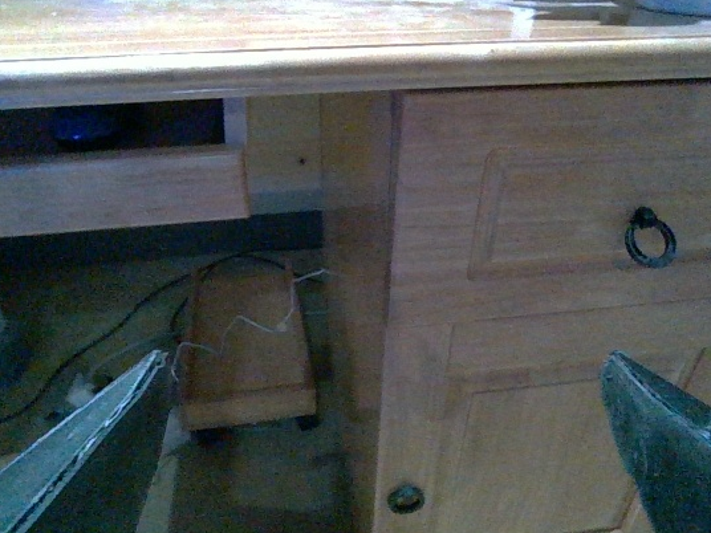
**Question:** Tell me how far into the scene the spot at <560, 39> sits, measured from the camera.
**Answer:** roughly 34.1cm

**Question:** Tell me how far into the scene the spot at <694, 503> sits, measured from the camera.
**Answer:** roughly 8.1cm

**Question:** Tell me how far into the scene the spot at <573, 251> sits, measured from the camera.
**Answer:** roughly 42.5cm

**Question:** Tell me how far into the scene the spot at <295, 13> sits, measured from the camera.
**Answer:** roughly 45.5cm

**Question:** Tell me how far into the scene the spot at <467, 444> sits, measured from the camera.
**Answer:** roughly 54.9cm

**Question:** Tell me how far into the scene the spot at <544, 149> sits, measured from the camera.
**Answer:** roughly 36.9cm

